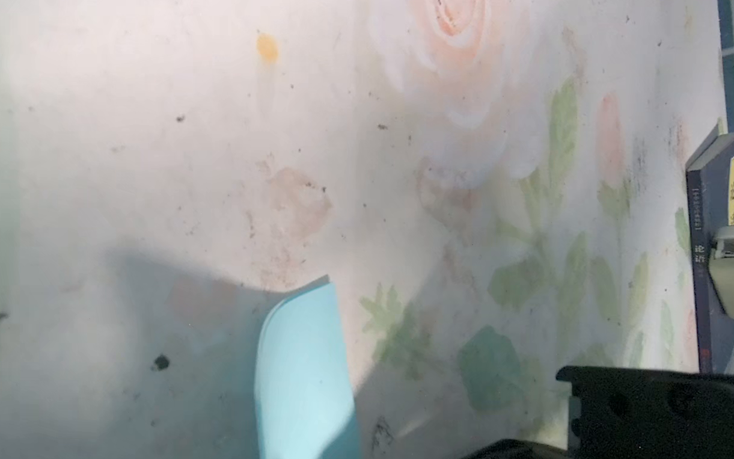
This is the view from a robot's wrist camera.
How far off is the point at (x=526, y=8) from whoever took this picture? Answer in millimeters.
194mm.
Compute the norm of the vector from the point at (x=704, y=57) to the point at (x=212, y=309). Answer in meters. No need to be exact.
0.48m.
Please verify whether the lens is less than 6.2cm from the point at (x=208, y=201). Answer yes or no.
No.
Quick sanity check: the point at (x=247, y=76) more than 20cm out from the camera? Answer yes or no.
No.
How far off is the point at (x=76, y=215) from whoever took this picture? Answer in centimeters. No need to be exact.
6cm.
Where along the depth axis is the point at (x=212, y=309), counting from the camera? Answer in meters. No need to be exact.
0.08m.
